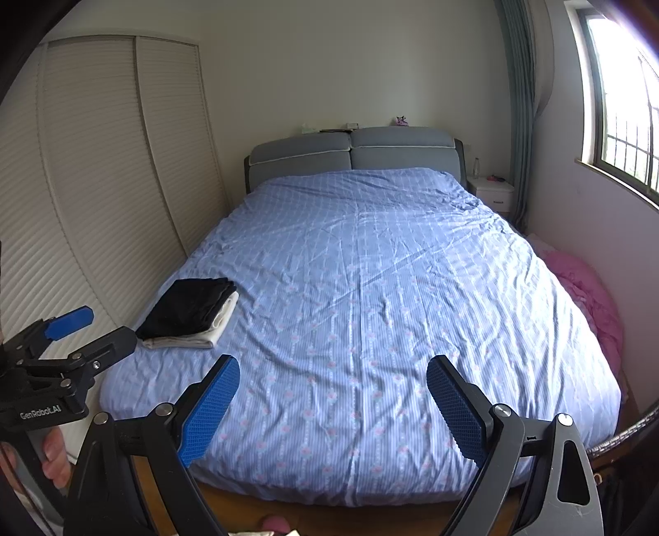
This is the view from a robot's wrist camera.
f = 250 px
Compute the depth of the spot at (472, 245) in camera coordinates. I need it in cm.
About 91.8 centimeters
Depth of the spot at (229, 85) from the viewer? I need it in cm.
About 167.4 centimeters
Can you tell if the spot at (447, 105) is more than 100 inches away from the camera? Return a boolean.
False
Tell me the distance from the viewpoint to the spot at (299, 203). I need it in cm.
About 146.4 centimeters
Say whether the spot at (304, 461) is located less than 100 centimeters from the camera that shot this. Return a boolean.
True
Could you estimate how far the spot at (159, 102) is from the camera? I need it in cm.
About 119.1 centimeters
